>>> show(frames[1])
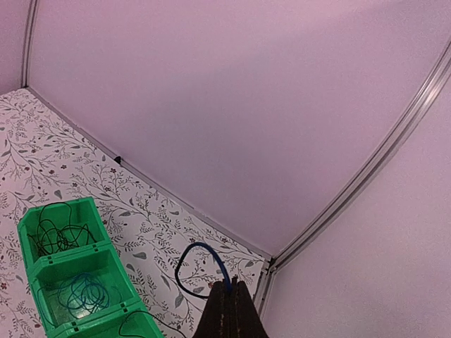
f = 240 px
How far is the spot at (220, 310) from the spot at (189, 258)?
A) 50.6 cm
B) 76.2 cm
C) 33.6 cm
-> A
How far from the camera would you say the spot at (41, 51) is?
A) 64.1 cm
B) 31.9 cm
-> A
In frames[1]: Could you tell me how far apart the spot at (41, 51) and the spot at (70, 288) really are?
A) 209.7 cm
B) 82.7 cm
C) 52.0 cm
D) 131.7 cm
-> B
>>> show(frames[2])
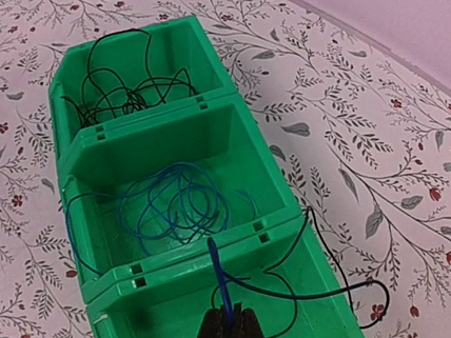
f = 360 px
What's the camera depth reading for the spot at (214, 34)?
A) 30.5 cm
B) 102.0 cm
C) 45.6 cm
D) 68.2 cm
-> C
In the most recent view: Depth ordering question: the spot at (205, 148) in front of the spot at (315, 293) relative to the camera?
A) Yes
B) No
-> B
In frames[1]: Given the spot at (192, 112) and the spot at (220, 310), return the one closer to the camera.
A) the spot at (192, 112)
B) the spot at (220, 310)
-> B
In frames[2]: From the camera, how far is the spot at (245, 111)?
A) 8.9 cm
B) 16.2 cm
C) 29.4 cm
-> C
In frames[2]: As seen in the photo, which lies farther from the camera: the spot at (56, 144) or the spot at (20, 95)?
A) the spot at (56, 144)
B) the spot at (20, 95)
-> B
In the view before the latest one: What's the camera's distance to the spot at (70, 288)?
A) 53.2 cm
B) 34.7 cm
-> B
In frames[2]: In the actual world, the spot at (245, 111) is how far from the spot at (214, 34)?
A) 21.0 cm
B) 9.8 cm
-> A
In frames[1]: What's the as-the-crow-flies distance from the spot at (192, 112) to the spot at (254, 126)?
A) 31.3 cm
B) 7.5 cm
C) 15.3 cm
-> C
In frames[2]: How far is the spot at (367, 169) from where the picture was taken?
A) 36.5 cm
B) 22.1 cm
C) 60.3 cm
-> A
